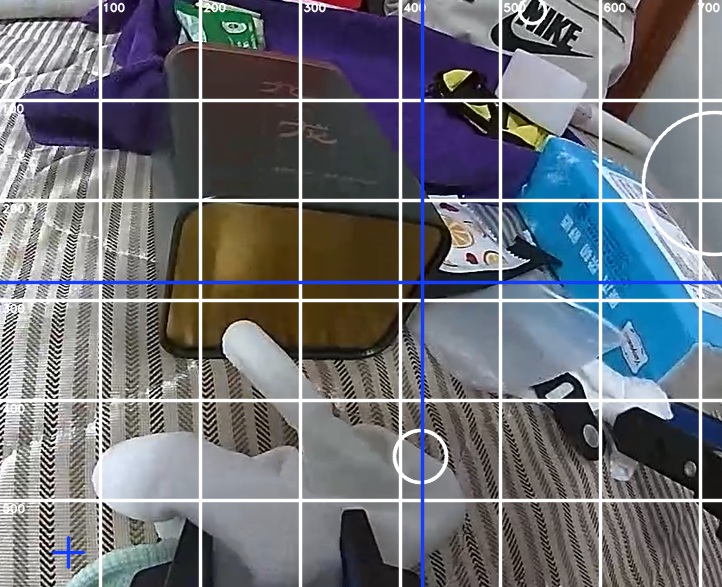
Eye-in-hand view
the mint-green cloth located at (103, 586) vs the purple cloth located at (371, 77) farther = the purple cloth
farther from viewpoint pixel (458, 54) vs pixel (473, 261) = pixel (458, 54)
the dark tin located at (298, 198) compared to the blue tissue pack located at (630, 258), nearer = the dark tin
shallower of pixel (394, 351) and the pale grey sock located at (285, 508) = the pale grey sock located at (285, 508)
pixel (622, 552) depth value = 18 centimeters
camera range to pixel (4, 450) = 12 centimeters
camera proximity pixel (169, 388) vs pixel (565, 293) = pixel (169, 388)
